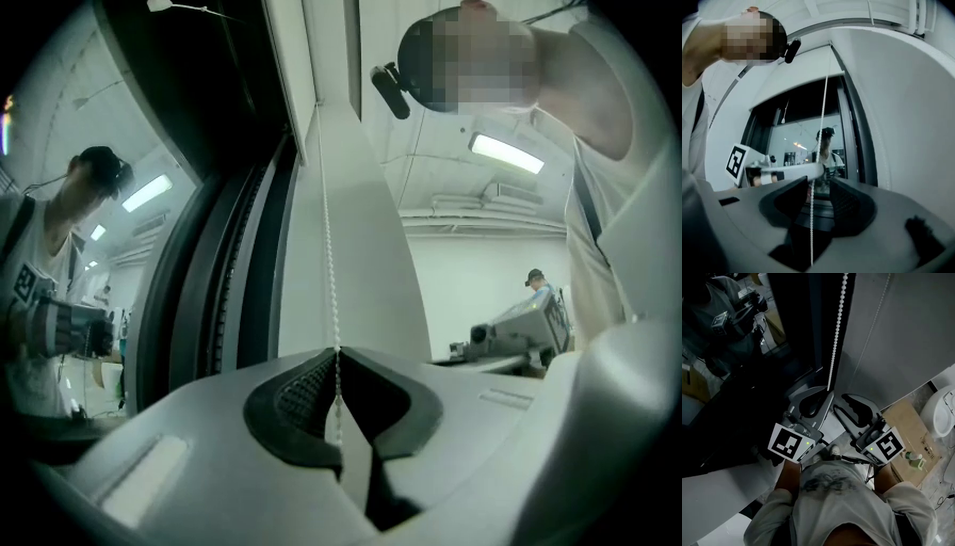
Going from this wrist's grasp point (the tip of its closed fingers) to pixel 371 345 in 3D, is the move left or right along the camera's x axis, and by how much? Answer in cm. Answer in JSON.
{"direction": "right", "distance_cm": 3.9}

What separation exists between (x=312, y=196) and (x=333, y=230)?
0.369 ft

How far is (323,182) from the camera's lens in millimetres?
354

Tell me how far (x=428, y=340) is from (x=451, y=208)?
205.1 centimetres

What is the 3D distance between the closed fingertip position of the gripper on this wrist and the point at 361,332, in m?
0.119

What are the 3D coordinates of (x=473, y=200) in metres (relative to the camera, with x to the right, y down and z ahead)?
(1.760, -0.907, 1.625)

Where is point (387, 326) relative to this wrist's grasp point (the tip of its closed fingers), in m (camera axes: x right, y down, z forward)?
(0.063, 0.026, 0.110)

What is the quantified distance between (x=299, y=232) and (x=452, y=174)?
2.011 m

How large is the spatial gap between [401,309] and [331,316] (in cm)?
10.4

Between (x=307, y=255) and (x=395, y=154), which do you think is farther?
(x=395, y=154)

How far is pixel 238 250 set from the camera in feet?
0.647

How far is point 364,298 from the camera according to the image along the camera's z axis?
239mm

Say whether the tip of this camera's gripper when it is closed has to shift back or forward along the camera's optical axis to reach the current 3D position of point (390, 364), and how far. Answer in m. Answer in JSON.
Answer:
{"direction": "back", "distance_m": 0.030}

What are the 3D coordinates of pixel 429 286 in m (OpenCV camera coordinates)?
(1.138, 0.192, 1.827)

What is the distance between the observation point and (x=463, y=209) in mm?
1607

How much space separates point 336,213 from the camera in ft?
1.028

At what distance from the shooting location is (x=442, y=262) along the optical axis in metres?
1.912

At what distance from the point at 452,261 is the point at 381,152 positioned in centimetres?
163.8

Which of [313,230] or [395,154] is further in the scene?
[395,154]

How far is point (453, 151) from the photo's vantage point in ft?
3.811

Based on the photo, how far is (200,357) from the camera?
13.7 cm

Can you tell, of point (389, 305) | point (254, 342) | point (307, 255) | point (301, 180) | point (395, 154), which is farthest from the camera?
point (395, 154)

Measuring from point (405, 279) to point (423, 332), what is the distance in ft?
0.276

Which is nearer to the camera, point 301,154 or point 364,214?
point 364,214

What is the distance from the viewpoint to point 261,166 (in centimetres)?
27.6

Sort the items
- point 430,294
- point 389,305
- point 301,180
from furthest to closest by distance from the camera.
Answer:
1. point 430,294
2. point 301,180
3. point 389,305

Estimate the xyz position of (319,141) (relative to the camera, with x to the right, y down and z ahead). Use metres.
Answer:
(-0.059, -0.434, 0.451)
